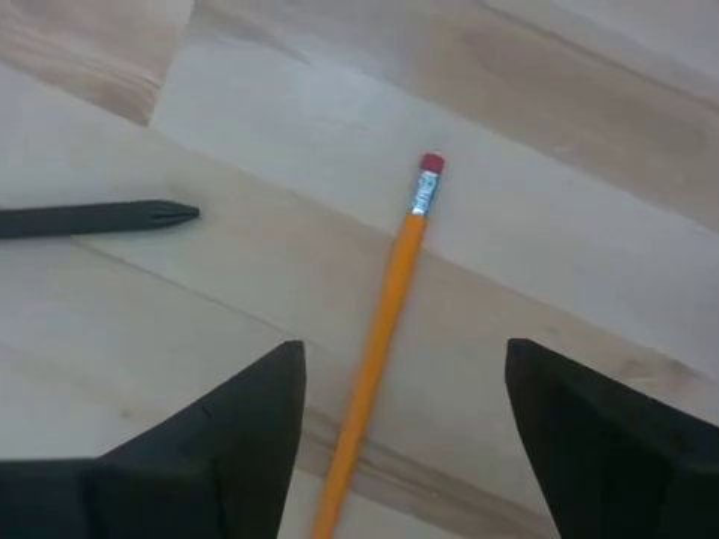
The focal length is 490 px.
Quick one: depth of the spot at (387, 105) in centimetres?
About 15.3 centimetres
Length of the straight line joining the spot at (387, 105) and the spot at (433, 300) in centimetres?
About 6.4 centimetres
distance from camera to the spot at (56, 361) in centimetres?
About 16.5 centimetres
